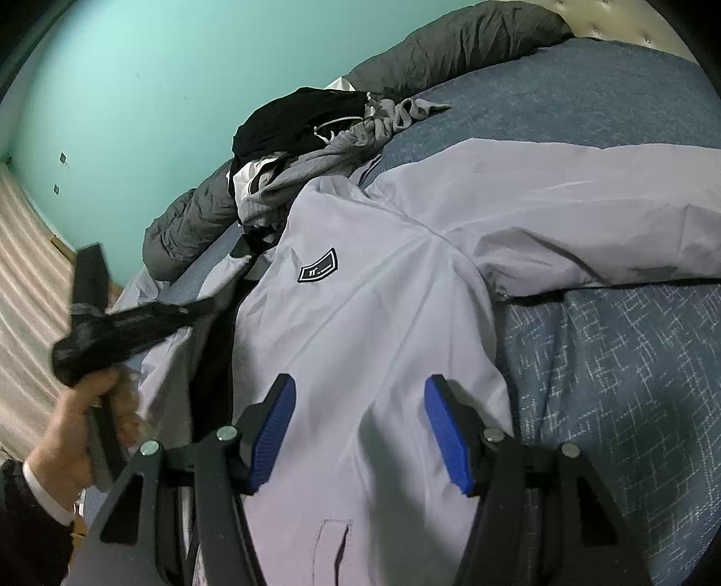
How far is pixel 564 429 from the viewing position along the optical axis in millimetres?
90

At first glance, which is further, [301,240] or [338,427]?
[301,240]

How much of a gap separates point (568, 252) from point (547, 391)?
71mm

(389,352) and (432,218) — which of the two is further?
(432,218)

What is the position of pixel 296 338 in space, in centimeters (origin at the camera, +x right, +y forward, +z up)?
(-5.0, 21.6, -2.3)

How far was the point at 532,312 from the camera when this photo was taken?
0.134 m

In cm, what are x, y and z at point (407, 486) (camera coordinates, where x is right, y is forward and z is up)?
(2.2, 10.9, -8.1)

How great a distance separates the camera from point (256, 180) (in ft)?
1.355

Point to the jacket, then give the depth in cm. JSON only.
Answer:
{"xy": [360, 315], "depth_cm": 18.0}

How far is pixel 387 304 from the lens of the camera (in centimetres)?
17.2

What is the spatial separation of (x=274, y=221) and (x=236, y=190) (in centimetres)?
13.7

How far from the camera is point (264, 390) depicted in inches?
8.32

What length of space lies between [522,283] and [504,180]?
0.096 meters

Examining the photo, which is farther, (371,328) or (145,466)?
(371,328)

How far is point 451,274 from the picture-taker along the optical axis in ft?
0.471

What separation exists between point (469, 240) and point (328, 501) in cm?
16.5

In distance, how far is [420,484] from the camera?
4.16 inches

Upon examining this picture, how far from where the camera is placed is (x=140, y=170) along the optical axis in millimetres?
930
